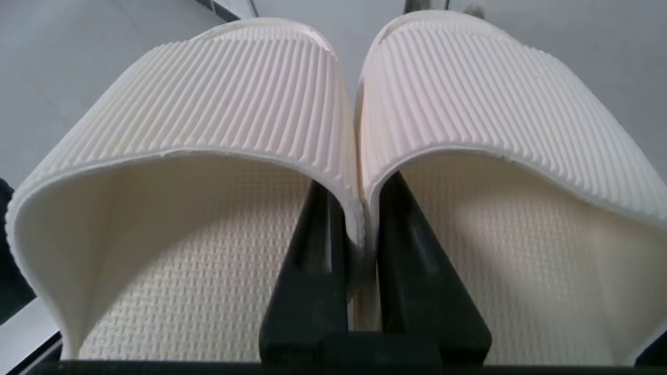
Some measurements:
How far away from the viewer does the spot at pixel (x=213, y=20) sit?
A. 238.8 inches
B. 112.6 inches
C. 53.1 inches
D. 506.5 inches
C. 53.1 inches

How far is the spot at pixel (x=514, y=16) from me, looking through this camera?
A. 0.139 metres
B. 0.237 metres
B. 0.237 metres

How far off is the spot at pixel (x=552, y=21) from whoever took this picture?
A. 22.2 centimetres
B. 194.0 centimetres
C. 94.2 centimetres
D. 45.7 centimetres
A. 22.2 centimetres

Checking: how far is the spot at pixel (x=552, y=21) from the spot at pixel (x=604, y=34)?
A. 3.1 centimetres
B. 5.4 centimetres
A. 3.1 centimetres

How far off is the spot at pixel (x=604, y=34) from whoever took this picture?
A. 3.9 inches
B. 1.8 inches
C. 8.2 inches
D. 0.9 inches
C. 8.2 inches

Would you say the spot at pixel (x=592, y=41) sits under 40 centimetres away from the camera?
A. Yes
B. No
A. Yes

